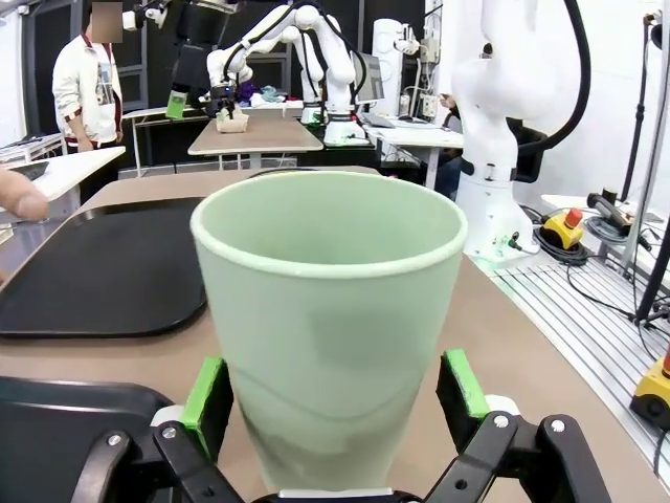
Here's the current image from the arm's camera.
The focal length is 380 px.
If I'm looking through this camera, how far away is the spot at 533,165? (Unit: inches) Roughly 94.1 inches.
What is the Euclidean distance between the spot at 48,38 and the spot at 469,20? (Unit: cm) Roughly 496.0 centimetres.
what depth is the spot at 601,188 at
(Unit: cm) Roughly 230.3 centimetres.
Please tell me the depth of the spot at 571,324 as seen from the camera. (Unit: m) Roughly 0.557 metres.
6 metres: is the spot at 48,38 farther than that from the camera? No.
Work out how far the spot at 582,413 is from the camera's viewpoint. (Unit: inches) Roughly 8.5 inches.
